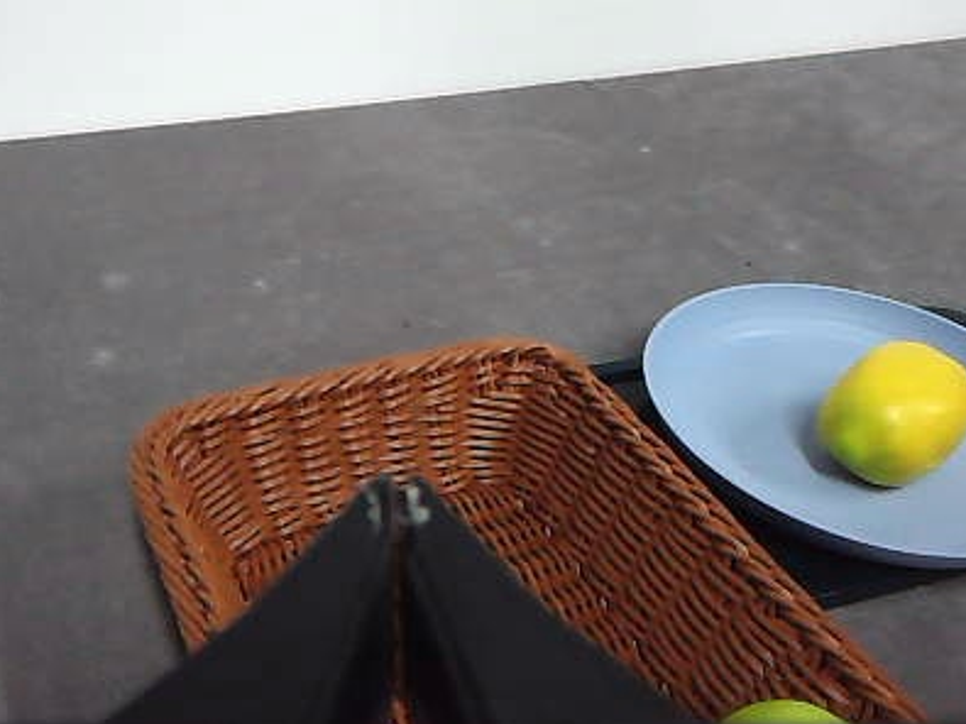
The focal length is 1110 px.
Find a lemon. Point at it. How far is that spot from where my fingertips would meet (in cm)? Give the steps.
Where the fingertips would meet: pixel (396, 514), depth ≈ 13.3 cm
Lemon: pixel (893, 412), depth ≈ 47.3 cm
Ahead = object depth - fingertip depth = 47.3 - 13.3 = 34.0 cm
Right of the fingertips ≈ 21.0 cm
Down from the fingertips ≈ 2.5 cm
Total distance = sqrt(ahead^2 + right^2 + down^2) = sqrt(34.0^2 + 21.0^2 + 2.5^2) = 40.0 cm
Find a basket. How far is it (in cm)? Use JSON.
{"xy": [527, 463], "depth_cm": 47.7}
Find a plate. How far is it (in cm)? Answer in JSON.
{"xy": [747, 390], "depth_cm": 55.4}
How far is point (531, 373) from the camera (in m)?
0.477
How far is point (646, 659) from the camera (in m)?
0.410
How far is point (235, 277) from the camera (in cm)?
63.0
